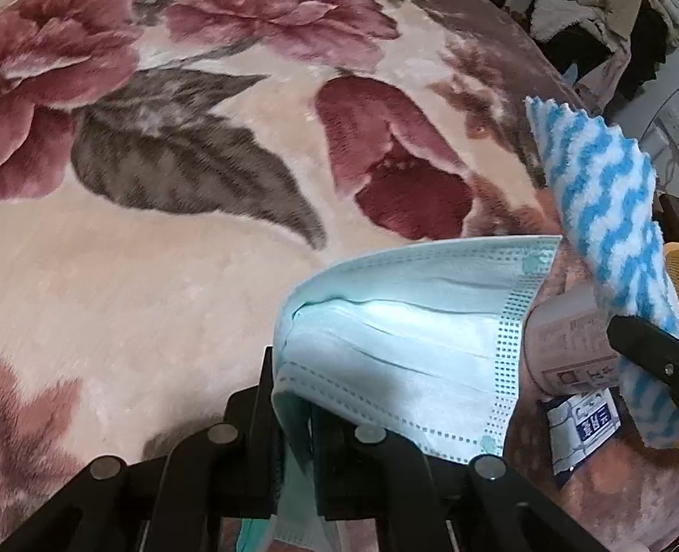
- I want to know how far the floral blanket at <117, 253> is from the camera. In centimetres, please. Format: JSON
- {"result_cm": 28.0}
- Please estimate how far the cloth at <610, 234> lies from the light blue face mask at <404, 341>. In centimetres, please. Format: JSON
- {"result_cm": 10.6}
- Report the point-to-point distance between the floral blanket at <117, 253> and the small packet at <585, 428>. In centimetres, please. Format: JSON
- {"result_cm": 46.9}
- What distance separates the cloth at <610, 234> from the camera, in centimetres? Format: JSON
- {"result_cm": 13.2}
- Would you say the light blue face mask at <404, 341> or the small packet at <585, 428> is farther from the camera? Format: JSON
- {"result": "small packet"}
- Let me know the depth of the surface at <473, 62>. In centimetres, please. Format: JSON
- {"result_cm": 55.2}
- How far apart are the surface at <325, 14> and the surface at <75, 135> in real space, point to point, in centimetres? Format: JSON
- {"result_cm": 43.6}
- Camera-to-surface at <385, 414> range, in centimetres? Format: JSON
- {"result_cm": 9.4}
